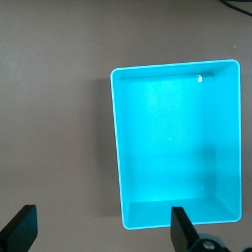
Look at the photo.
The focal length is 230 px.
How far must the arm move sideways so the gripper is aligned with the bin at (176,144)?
Right 0.143 meters
